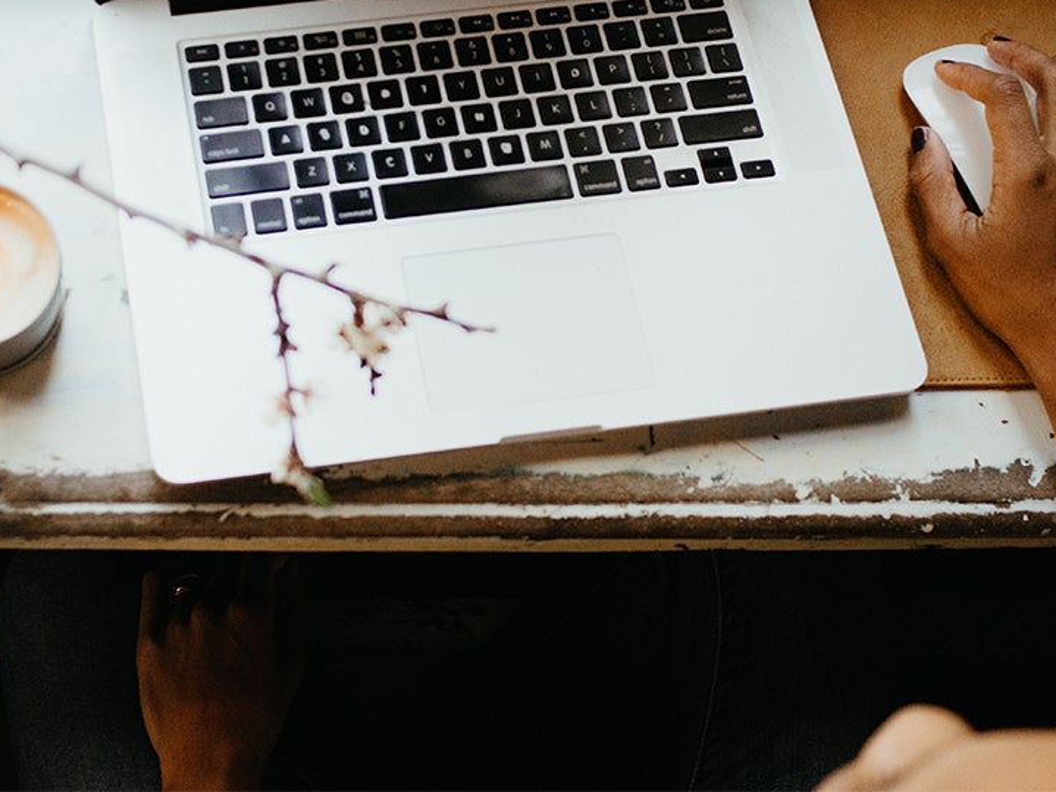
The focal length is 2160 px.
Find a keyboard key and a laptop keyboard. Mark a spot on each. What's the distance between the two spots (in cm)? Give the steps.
Keyboard key: pixel (476, 191), depth ≈ 101.8 cm
Laptop keyboard: pixel (472, 110), depth ≈ 103.5 cm
Difference across the image ≈ 3.9 cm
Depth difference = 103.5 - 101.8 = 1.7 cm
Straight-line distance = sqrt(difference across the image^2 + depth difference^2) = sqrt(3.9^2 + 1.7^2) = 4.3 cm
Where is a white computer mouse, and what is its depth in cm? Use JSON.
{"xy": [959, 116], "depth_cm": 107.7}
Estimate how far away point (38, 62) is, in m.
1.052
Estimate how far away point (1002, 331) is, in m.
1.033
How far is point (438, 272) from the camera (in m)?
1.001
